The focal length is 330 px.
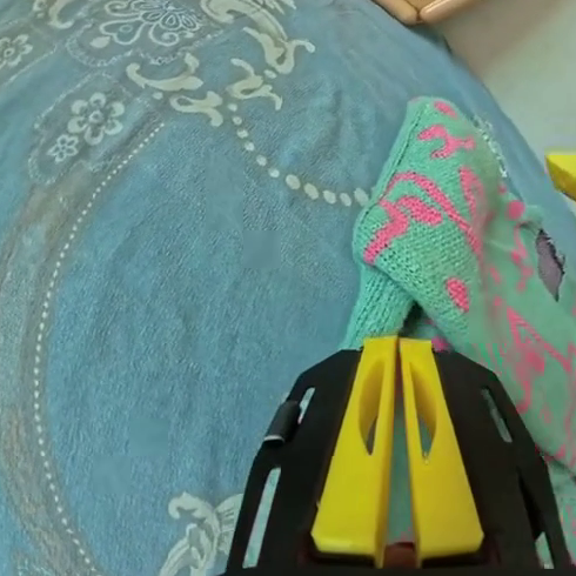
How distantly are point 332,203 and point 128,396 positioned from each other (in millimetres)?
205

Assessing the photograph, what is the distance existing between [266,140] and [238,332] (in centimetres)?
15.8

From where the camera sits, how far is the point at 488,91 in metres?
0.573

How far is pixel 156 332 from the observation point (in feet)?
0.610

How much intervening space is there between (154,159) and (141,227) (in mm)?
53

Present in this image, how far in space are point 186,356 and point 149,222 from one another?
8.5cm

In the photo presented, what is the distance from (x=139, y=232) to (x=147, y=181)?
0.037 m

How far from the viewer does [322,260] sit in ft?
0.826

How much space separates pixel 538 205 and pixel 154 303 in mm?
667

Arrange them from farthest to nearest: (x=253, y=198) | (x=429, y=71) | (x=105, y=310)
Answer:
1. (x=429, y=71)
2. (x=253, y=198)
3. (x=105, y=310)

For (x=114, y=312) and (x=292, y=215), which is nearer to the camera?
(x=114, y=312)

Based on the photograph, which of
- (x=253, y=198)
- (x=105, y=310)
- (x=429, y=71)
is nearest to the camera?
(x=105, y=310)

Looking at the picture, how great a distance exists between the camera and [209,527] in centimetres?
15.5

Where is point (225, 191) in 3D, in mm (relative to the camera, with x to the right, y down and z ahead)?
(-46, -68, 235)

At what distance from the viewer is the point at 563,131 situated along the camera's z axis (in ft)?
1.761

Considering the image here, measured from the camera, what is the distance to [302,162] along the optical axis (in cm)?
27.5

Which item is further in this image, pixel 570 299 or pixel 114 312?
pixel 570 299

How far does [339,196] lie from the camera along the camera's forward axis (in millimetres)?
281

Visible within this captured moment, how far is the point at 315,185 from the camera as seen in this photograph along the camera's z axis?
0.273m

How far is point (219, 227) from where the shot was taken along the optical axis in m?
0.225

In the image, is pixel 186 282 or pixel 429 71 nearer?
pixel 186 282

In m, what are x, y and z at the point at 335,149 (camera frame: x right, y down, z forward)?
(0.037, -0.129, 0.299)

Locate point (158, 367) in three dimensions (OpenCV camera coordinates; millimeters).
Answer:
(-74, 40, 180)
